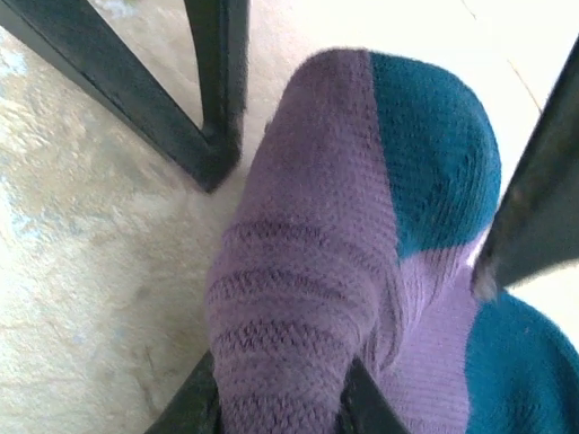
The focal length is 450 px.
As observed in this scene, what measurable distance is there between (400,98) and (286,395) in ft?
0.19

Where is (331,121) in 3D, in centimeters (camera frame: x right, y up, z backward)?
(0.8, 1.8, -8.4)

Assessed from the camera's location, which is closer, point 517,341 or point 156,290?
point 156,290

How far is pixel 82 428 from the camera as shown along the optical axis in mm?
88

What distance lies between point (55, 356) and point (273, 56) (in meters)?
0.10

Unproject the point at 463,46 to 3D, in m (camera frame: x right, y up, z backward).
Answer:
(0.080, 0.078, -0.205)

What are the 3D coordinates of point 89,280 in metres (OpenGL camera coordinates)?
(-0.044, -0.014, -0.095)

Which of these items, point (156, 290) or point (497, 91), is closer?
point (156, 290)

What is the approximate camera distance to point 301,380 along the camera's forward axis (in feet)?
0.22

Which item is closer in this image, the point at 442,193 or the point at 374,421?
the point at 374,421

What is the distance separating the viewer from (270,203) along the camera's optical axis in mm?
80

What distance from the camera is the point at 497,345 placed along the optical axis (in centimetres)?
12.9

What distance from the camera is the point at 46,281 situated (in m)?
0.09

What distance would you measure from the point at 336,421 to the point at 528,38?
248mm

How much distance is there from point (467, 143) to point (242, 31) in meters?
0.06

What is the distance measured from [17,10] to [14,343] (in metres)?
0.06

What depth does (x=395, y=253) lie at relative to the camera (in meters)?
0.09

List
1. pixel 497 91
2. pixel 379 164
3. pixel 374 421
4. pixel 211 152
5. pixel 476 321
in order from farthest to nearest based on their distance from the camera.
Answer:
1. pixel 497 91
2. pixel 476 321
3. pixel 211 152
4. pixel 379 164
5. pixel 374 421

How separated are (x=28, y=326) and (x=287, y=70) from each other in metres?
0.10

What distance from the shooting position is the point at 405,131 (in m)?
0.09

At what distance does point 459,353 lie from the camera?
0.12m

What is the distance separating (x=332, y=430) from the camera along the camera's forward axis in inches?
2.61

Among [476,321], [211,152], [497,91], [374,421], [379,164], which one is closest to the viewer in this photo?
[374,421]
